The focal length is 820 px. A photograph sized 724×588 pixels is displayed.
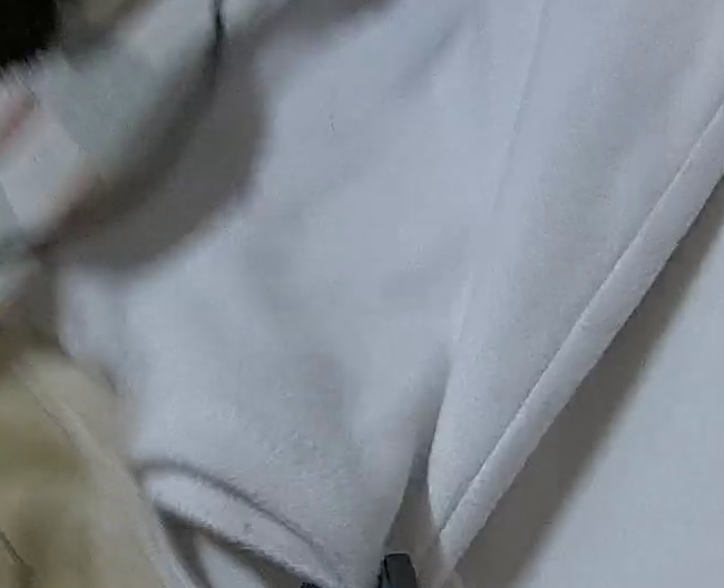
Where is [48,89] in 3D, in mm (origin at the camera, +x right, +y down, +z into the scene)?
(-233, -159, 588)

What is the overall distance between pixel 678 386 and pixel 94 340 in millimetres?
252

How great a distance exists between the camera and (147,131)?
1.459 ft

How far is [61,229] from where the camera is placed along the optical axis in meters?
0.443

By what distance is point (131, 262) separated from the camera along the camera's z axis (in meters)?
0.376

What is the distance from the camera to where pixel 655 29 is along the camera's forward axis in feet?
0.876

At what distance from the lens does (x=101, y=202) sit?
0.432 metres

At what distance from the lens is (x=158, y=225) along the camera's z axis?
0.380 meters

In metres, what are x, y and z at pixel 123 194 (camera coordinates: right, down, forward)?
(-0.123, -0.053, 0.420)

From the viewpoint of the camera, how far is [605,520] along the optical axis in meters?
0.199

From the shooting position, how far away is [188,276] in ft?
1.115

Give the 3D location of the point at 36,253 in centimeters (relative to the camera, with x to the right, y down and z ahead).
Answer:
(-18.2, -2.6, 44.7)

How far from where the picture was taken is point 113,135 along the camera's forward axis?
47.4 cm
